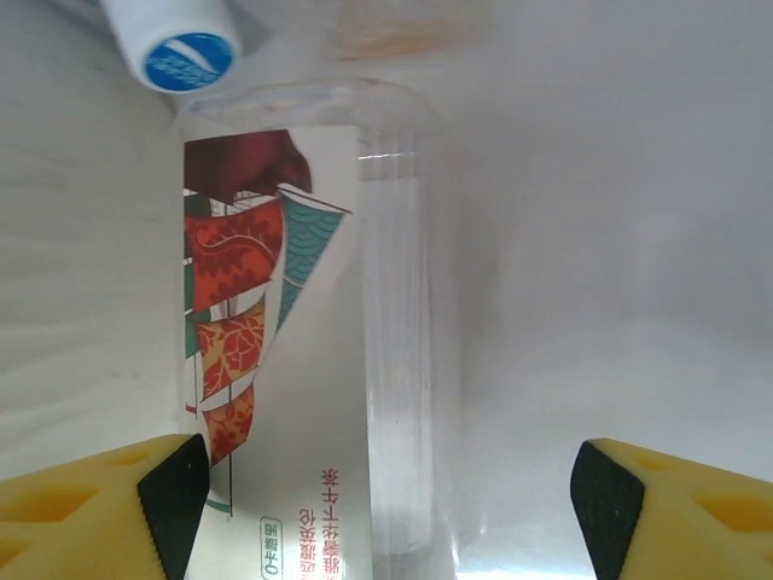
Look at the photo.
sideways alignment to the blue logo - 5.3 centimetres left.
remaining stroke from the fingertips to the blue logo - 6.6 centimetres.
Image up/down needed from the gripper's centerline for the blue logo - Up.
